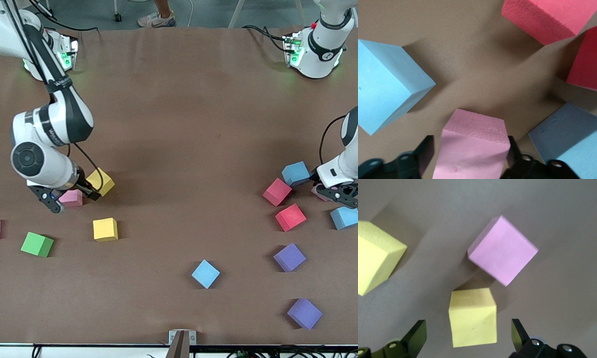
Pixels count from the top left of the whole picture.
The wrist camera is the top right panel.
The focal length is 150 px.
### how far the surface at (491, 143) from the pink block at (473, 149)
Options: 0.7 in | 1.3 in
0.7 in

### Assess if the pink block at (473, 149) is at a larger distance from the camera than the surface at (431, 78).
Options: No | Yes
No

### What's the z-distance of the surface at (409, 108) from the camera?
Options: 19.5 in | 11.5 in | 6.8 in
6.8 in

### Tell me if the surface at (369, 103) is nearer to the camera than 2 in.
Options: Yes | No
No

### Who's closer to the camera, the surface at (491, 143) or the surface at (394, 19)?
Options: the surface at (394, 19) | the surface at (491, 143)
the surface at (491, 143)

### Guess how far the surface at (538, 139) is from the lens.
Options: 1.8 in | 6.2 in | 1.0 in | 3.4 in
6.2 in

